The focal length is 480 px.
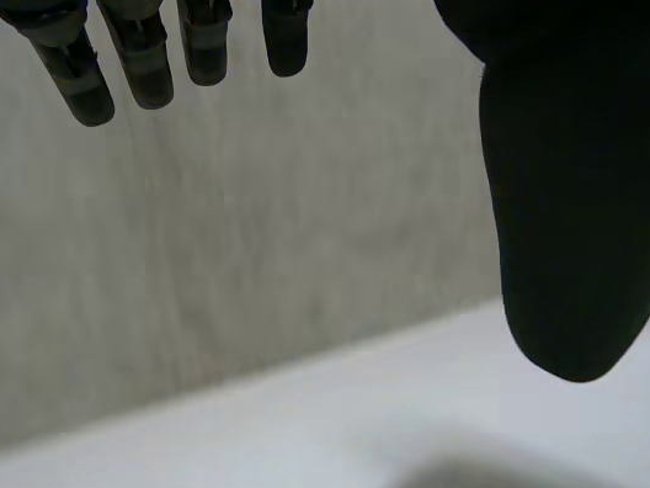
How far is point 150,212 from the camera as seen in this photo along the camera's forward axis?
61.9 centimetres

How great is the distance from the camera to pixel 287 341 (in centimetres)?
71.3

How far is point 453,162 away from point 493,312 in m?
0.269

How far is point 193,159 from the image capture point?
646 millimetres

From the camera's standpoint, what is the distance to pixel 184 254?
2.098 feet

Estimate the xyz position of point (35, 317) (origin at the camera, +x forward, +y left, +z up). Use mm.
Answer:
(555, 345, -87)

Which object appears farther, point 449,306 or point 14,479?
point 449,306

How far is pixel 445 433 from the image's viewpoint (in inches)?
17.85

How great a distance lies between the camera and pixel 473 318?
816 millimetres

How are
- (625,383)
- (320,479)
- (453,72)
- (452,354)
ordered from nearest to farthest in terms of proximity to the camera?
1. (320,479)
2. (625,383)
3. (452,354)
4. (453,72)

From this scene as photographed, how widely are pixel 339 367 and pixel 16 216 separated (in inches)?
17.65

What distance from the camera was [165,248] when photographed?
628 millimetres

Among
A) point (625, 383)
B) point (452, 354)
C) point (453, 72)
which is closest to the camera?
point (625, 383)

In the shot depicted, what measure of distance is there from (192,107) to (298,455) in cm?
45.5

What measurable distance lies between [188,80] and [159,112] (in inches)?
2.39

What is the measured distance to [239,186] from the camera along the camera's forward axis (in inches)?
26.63

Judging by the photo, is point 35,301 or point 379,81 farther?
point 379,81

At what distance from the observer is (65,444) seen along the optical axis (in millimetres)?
536

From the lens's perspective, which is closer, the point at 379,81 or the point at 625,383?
the point at 625,383

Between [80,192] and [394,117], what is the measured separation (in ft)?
1.606

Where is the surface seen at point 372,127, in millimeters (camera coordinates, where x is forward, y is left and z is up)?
(782, -75, 185)

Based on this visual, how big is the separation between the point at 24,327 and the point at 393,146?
1.933 feet

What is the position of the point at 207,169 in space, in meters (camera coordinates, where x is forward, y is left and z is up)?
(0.655, 0.160, 0.101)
